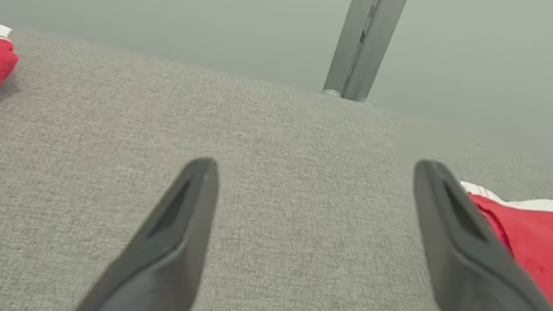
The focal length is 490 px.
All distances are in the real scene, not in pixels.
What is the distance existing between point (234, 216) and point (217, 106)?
12.7 centimetres

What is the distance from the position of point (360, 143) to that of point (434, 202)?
292 mm

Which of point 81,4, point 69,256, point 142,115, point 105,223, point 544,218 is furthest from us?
point 81,4

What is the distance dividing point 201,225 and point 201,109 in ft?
0.919

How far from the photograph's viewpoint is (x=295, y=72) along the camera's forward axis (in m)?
0.748

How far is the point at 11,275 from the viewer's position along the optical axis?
215mm

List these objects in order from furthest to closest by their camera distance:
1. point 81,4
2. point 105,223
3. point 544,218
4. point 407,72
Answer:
point 407,72 → point 81,4 → point 544,218 → point 105,223

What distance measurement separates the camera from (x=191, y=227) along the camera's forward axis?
0.281 ft

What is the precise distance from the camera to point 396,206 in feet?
1.044

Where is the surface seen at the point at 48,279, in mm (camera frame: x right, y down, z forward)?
(-99, 54, 217)

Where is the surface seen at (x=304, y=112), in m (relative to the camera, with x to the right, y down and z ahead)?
(0.024, -0.036, 0.408)

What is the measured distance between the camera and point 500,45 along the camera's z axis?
2.407 ft

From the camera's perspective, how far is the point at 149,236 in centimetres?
8.4

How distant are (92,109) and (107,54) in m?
0.111

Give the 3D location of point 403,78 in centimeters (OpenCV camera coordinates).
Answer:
(20.3, -12.2, 76.3)

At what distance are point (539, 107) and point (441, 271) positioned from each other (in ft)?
2.711

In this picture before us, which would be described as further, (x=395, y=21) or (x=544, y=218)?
(x=395, y=21)

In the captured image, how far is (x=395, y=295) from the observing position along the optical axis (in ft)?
0.835

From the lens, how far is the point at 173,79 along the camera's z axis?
0.404 metres

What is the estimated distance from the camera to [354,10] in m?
0.701

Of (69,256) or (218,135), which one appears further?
(218,135)

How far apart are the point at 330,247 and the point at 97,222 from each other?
0.404ft

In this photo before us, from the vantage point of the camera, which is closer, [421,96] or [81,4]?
[81,4]
